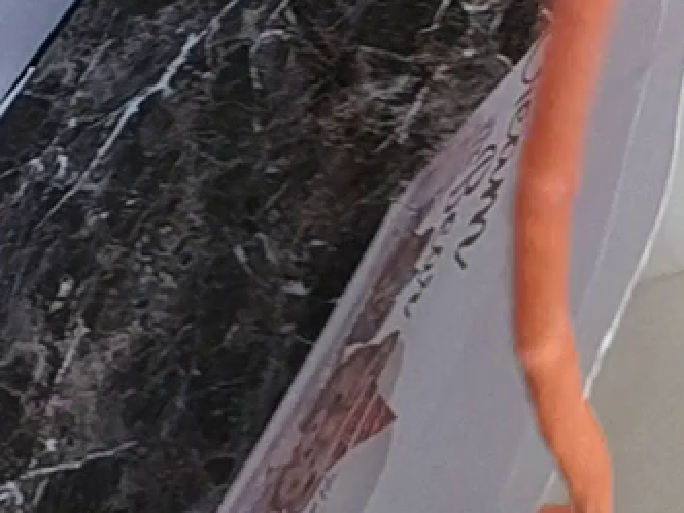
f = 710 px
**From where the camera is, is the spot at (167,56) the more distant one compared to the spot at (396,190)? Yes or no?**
Yes

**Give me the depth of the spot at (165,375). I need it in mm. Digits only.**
410

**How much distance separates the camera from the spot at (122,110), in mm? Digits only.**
513

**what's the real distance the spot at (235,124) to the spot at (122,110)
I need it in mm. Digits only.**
102

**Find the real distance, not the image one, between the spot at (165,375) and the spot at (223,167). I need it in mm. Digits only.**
144

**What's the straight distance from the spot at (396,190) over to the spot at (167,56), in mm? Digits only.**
226

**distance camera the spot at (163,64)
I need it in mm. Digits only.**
523

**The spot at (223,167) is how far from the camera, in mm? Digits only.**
465

